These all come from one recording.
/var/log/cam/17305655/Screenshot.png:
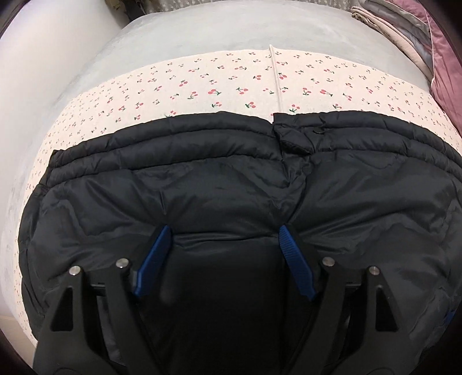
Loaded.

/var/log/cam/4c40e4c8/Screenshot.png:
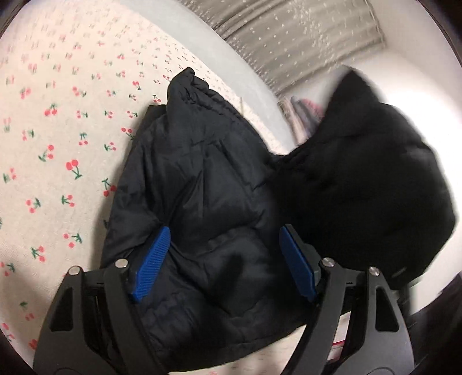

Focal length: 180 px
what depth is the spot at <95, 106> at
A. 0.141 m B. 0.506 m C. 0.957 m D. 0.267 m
A
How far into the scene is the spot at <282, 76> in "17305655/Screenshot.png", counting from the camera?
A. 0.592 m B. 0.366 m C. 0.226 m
C
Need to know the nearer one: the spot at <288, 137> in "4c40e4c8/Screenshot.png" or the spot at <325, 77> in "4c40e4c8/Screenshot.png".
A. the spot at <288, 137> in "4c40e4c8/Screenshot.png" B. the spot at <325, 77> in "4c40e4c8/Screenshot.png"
A
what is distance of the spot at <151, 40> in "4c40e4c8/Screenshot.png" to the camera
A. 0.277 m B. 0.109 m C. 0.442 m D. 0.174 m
A
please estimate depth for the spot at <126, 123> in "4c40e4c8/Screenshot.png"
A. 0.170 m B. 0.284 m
A
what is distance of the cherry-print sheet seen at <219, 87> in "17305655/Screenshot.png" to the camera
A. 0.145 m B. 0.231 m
B
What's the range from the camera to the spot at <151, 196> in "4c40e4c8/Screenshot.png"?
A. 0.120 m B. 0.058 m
A
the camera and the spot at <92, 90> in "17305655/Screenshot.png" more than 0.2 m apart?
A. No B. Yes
B
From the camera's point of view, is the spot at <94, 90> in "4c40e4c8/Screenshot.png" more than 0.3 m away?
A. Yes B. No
B
